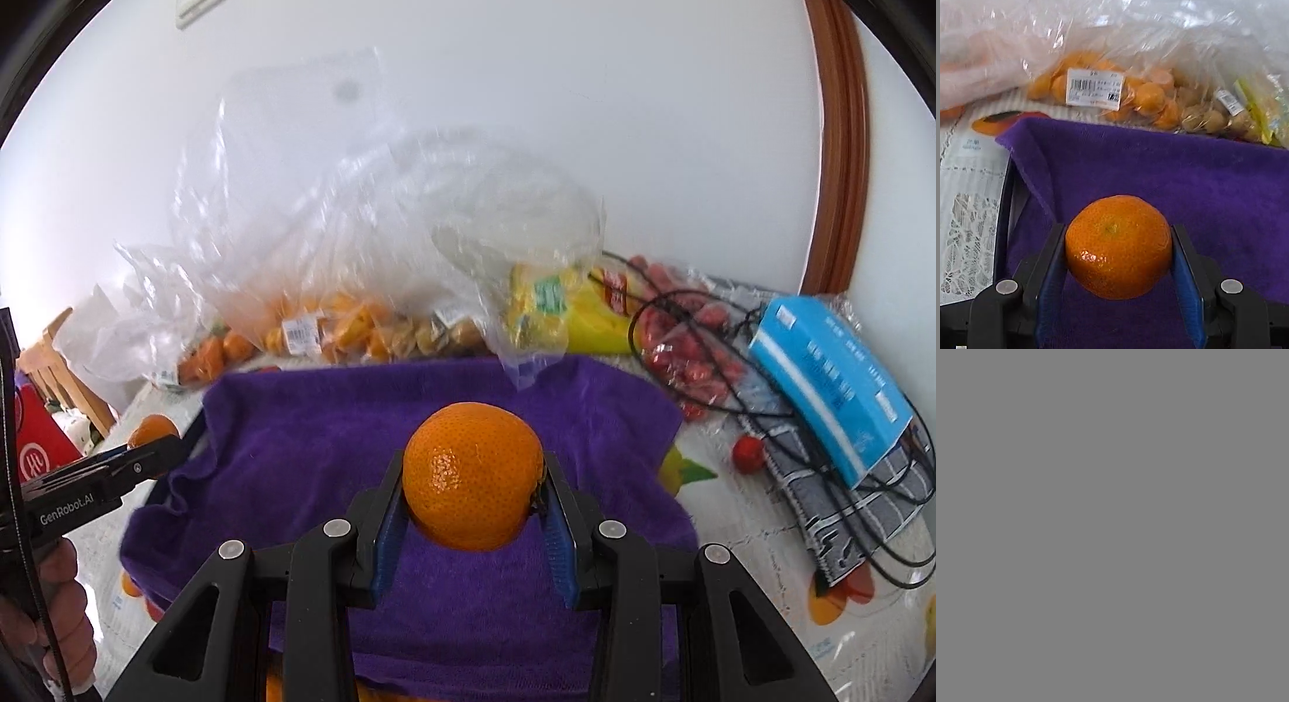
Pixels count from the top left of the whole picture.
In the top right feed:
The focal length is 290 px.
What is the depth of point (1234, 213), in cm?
23.9
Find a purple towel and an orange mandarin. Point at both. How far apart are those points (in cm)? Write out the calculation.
Purple towel: pixel (1241, 208), depth ≈ 24.5 cm
Orange mandarin: pixel (1119, 245), depth ≈ 9.7 cm
Gap in the image plane ≈ 11.4 cm
Depth gap = 24.5 − 9.7 = 14.8 cm
Straight-line distance = √(gap in the image plane² + depth gap²) = √(11.4² + 14.8²) = 18.7 cm
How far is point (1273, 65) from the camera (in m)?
0.227
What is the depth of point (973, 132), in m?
0.230
